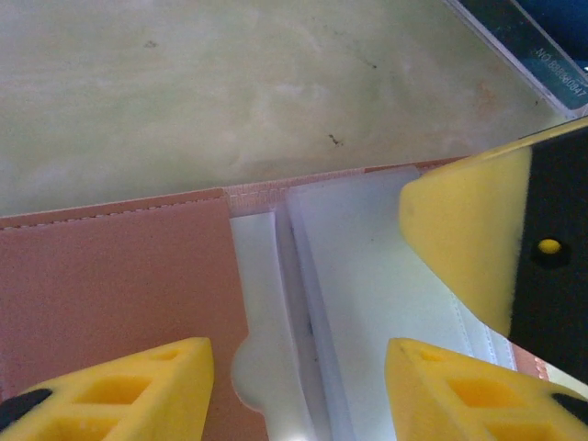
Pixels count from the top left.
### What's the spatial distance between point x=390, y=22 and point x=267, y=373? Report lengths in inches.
4.7 in

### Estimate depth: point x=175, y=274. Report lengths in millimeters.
95 mm

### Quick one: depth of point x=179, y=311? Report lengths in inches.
3.7 in

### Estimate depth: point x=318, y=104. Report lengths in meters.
0.113 m

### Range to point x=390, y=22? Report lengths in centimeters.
12.3 cm

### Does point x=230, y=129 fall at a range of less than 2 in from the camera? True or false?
False

